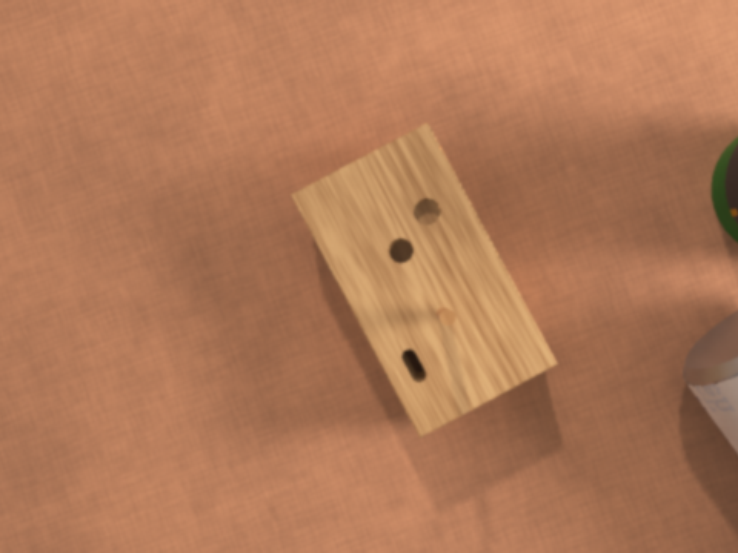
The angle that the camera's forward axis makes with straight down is 5°.
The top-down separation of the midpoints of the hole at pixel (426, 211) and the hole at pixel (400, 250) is 1.8cm.
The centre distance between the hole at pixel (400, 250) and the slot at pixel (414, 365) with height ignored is 4.4cm.
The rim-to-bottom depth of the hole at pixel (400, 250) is 1.2cm.
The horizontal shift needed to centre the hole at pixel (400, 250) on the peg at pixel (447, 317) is 2.9cm.
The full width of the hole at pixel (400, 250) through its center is 1.0cm.
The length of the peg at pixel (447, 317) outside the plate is 5.4cm.
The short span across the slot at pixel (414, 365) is 0.6cm.
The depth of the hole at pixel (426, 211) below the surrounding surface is 0.5cm.
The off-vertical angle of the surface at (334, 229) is 90°.
